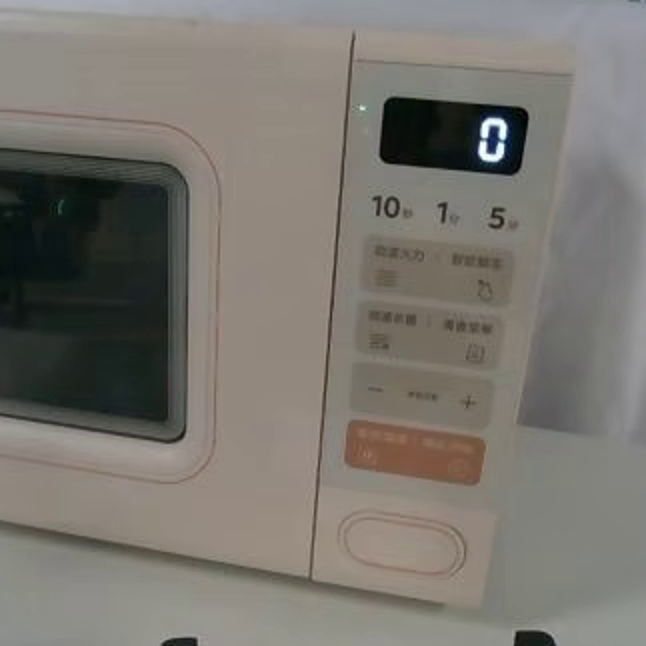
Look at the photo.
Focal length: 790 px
I'm wondering how far the button @ x=403, y=543 is from the microwave @ x=131, y=263. [cm] Reply in plain English.

17.3 cm or so.

distance camera the button @ x=403, y=543
[cm] Reply in plain English.

Roughly 35.8 cm from the viewpoint.

What's the overall length of the button @ x=403, y=543 in cm? Reply in plain English.

Around 5.6 cm long.

